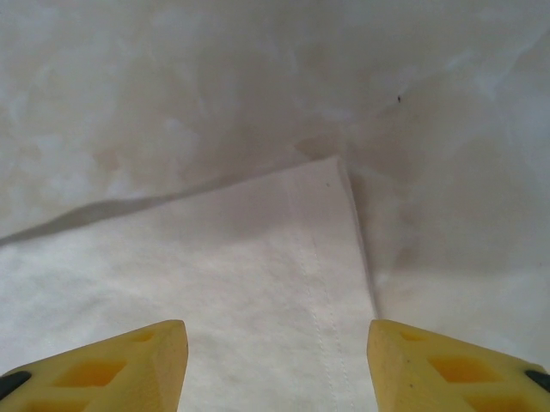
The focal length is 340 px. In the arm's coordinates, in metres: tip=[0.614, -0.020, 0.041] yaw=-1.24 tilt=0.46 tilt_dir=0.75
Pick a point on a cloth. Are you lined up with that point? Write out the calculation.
Cloth: at (254, 261)
Going straight down, the gripper lands at: (291, 307)
Error right in the picture ~ -0.013 m
Error up in the picture ~ 0.016 m
Picture right, in the arm's axes = (cos(yaw), sin(yaw)) = (cos(-1.24), sin(-1.24)) = (0.325, -0.946)
Picture up, in the arm's axes = (-sin(yaw), cos(yaw)) = (0.946, 0.325)
Move = error right * picture right + error up * picture up = -0.013 * (0.325, -0.946) + 0.016 * (0.946, 0.325) = (0.011, 0.017) m
Goal = tip + move = (0.614, -0.020) + (0.011, 0.017) = (0.625, -0.003) m
Distance to move = sqrt(0.011**2 + 0.017**2) = 0.02025 m
Lined up (within 0.02 m)? 0.02025 >= 0.02, so no
